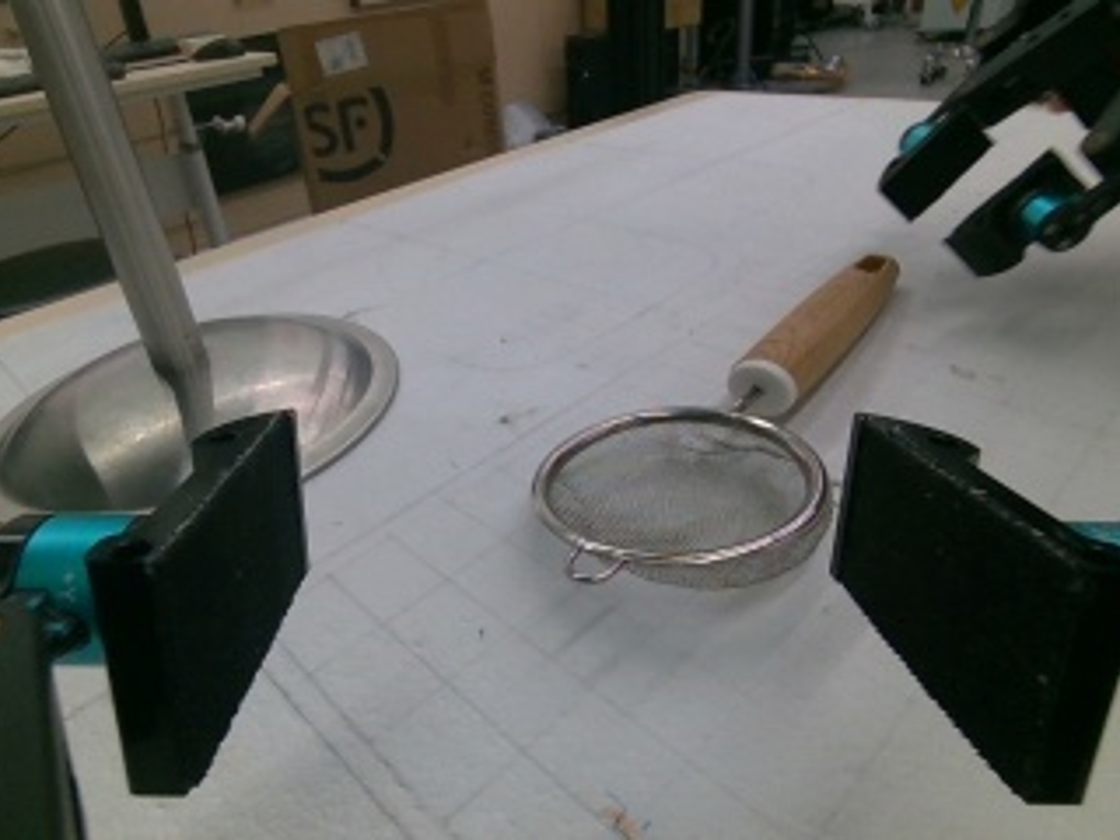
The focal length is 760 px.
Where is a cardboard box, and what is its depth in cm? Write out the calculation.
Location: (390, 71)
Edges: (300, 119), (496, 82)
Size in the image = sqrt((496 - 300)^2 + (119 - 82)^2) = 199 px
Actual size ≈ 49.6 cm
Depth = focal length * actual size / size in the image = 760 * 49.6 / 199 = 189.4 cm
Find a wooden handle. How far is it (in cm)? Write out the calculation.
Location: (789, 362)
Edges: (795, 307), (842, 358)
Size in the image = sqrt((842 - 795)^2 + (358 - 307)^2) = 69 px
Actual size ≈ 2.2 cm
Depth = focal length * actual size / size in the image = 760 * 2.2 / 69 = 24.2 cm
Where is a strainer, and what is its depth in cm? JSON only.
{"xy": [684, 491], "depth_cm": 20.7}
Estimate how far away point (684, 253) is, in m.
0.356
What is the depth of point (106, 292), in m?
0.398
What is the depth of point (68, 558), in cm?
7.3
